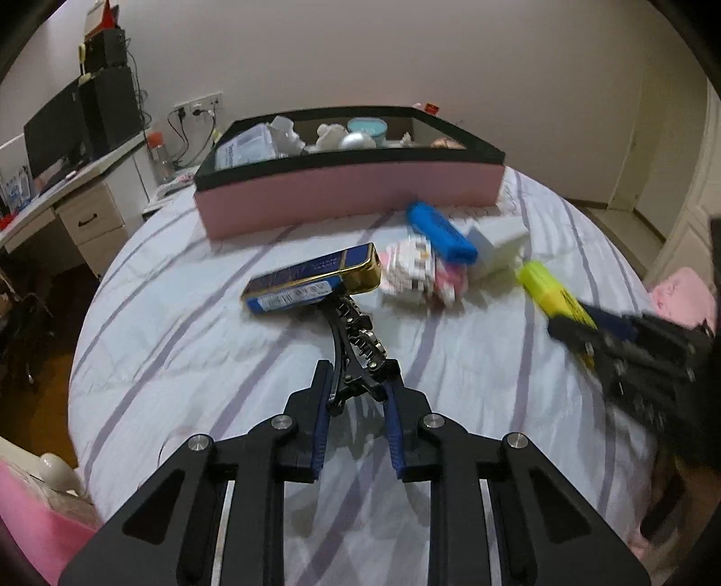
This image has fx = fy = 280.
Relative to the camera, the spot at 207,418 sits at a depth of 4.3 in.
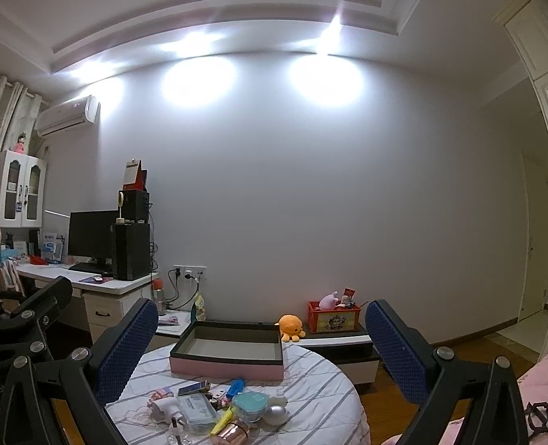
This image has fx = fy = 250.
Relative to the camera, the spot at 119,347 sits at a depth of 2.7 in.
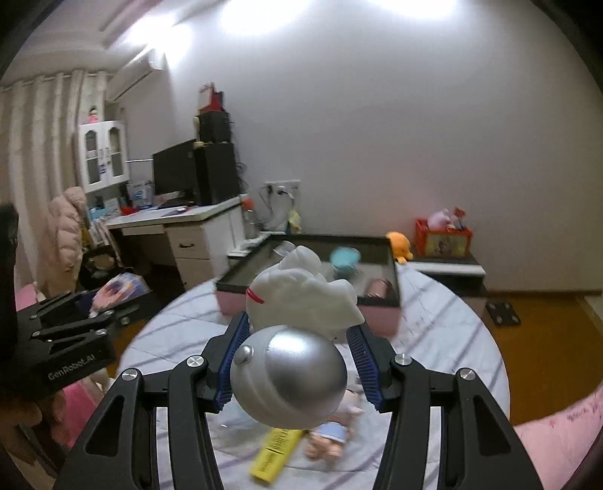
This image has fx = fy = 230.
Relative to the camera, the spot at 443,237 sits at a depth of 42.0 in.
